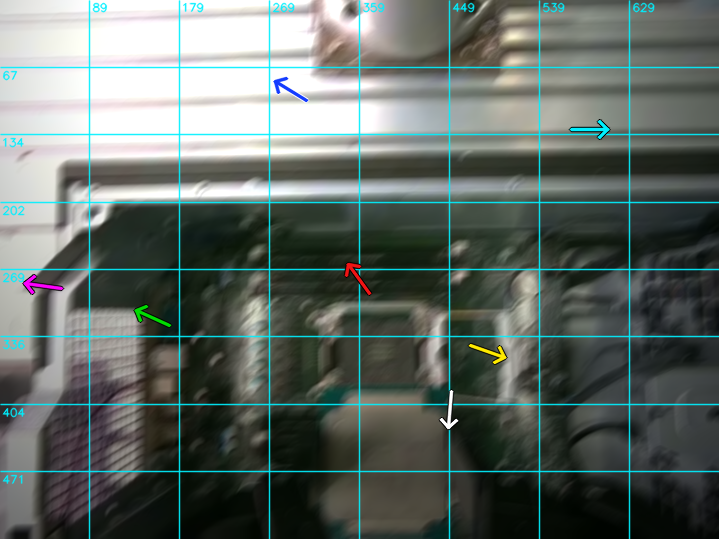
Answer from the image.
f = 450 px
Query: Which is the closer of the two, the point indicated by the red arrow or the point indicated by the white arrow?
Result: point indicated by the white arrow
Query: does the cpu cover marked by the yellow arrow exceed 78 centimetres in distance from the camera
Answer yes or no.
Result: no
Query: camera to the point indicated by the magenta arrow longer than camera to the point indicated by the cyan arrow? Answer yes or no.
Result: no
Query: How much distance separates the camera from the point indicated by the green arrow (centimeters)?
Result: 30.0
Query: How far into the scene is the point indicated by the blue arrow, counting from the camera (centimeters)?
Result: 38.2
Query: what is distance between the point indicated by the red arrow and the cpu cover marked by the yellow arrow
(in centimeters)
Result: 13.5
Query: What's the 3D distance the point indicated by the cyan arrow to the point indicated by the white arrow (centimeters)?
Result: 32.8
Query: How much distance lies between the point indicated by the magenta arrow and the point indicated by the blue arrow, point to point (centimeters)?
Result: 26.1
